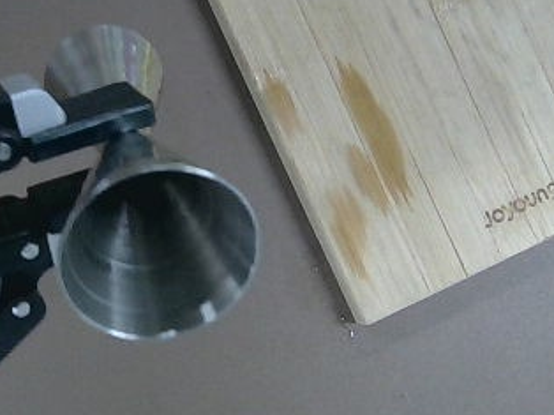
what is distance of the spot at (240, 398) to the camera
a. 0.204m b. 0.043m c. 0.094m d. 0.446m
d. 0.446m
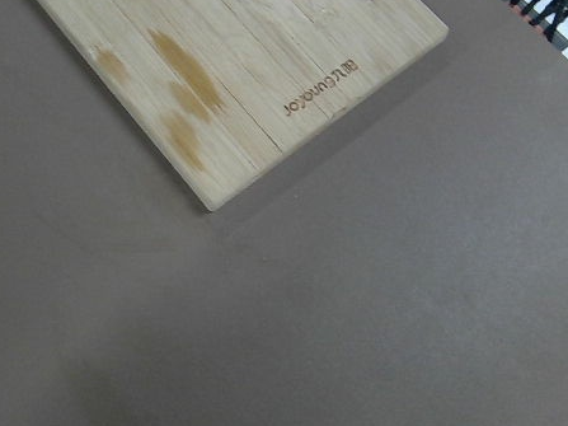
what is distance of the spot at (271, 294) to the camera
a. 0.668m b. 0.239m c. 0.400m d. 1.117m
c. 0.400m
